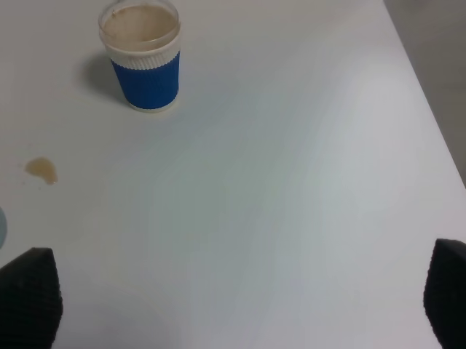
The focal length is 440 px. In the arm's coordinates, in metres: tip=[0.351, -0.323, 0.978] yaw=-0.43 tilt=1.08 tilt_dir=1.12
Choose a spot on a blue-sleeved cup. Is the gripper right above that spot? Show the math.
Blue-sleeved cup: at (140, 29)
Going straight down, the gripper lands: below the image
Gap right in the image ≈ -0.088 m
Gap up in the image ≈ 0.339 m
Image right, in the arm's axes = (cos(yaw), sin(yaw)) = (cos(-0.43), sin(-0.43)) = (0.909, -0.417)
Image up, in the arm's axes = (-sin(yaw), cos(yaw)) = (0.417, 0.909)
Move = gap right × image right + gap up × image up = -0.088 × (0.909, -0.417) + 0.339 × (0.417, 0.909) = (0.061, 0.345) m
Goal = tip + move = (0.351, -0.323) + (0.061, 0.345) = (0.412, 0.022) m
Length of the move = √(0.061² + 0.345²) = 0.350 m
Lined up (within 0.02 m)? 0.350 ≥ 0.02, so no
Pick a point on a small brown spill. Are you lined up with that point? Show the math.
Small brown spill: at (41, 167)
Going straight down, the gripper lands: below the image
Gap right in the image ≈ -0.175 m
Gap up in the image ≈ 0.218 m
Image right, in the arm's axes = (cos(yaw), sin(yaw)) = (cos(-0.43), sin(-0.43)) = (0.909, -0.417)
Image up, in the arm's axes = (-sin(yaw), cos(yaw)) = (0.417, 0.909)
Move = gap right × image right + gap up × image up = -0.175 × (0.909, -0.417) + 0.218 × (0.417, 0.909) = (-0.068, 0.271) m
Goal = tip + move = (0.351, -0.323) + (-0.068, 0.271) = (0.283, -0.052) m
Length of the move = √((-0.068)² + 0.271²) = 0.279 m
Lined up (within 0.02 m)? 0.279 ≥ 0.02, so no
